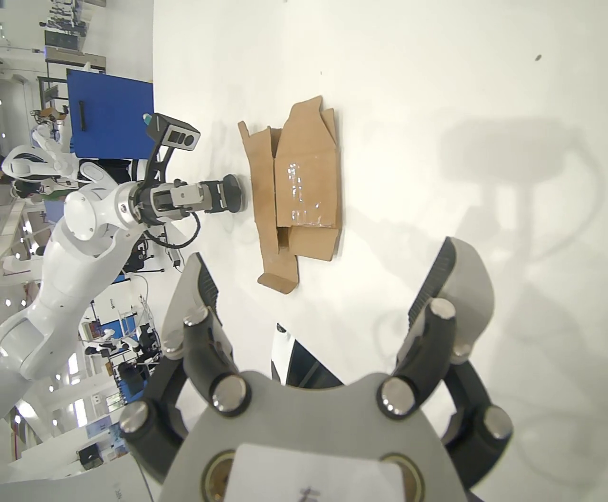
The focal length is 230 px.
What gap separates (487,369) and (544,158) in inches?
5.73

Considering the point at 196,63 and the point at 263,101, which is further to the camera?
the point at 196,63

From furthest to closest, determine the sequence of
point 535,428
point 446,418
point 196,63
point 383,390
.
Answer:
point 196,63, point 446,418, point 535,428, point 383,390

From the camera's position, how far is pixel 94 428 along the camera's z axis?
3467 millimetres

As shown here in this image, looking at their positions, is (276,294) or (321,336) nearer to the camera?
(321,336)

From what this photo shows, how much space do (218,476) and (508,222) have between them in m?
0.184

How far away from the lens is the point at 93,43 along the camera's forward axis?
3.551 meters

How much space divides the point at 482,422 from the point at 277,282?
10.25 inches

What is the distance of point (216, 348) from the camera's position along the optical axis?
2.97 inches

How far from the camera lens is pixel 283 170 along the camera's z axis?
0.255 metres

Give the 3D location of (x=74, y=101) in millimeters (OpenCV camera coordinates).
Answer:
(-1090, -651, 931)

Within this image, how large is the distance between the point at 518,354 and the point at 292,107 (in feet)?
0.931

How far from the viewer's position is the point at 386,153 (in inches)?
7.34

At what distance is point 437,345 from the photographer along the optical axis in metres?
0.067

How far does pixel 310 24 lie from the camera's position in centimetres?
21.2

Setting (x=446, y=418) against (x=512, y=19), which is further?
(x=446, y=418)

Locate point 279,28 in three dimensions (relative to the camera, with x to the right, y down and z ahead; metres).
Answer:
(-0.036, -0.235, 0.239)

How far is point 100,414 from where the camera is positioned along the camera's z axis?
370.4 centimetres

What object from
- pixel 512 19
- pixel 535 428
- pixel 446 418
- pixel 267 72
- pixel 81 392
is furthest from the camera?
pixel 81 392

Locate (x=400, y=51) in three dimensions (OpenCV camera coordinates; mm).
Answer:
(66, -143, 166)

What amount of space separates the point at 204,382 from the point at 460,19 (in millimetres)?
235

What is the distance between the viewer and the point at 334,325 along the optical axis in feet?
0.851

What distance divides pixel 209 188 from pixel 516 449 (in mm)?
409
